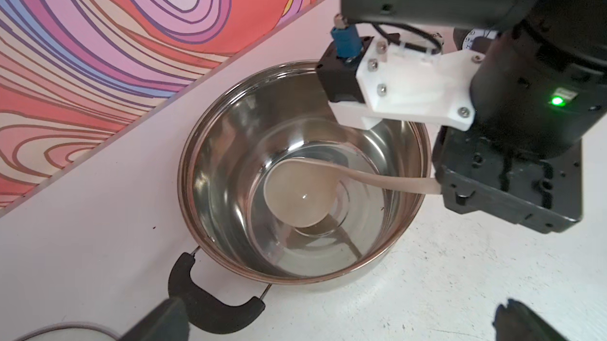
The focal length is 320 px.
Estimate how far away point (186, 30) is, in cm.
56.3
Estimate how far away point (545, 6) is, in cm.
11.1
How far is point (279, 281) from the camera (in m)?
0.266
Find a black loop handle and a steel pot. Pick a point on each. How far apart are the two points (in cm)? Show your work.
Black loop handle: pixel (213, 317), depth ~ 24.8 cm
Steel pot: pixel (268, 122), depth ~ 42.4 cm
Gap across the image ~ 14.7 cm
Depth gap = 42.4 - 24.8 = 17.6 cm
Straight-line distance = sqrt(gap across the image**2 + depth gap**2) = sqrt(14.7**2 + 17.6**2) = 22.9 cm
